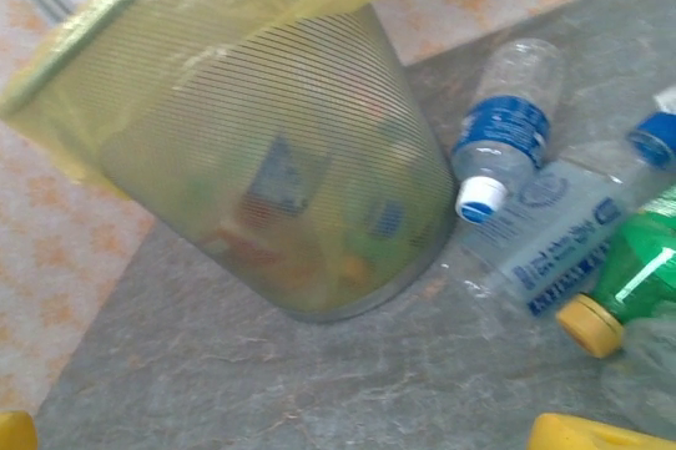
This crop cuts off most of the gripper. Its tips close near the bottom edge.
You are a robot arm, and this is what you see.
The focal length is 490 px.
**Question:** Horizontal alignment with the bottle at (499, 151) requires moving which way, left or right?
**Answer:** Right.

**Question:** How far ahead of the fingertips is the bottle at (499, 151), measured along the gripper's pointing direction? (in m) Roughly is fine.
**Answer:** Roughly 0.27 m.

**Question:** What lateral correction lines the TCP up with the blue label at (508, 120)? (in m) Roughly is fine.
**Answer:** 0.16 m right.

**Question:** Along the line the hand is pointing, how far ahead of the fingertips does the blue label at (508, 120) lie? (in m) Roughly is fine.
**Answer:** Roughly 0.29 m.

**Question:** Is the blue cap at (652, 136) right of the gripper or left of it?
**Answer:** Right.

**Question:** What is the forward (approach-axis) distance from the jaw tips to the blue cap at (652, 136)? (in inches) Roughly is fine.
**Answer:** Roughly 9 in.

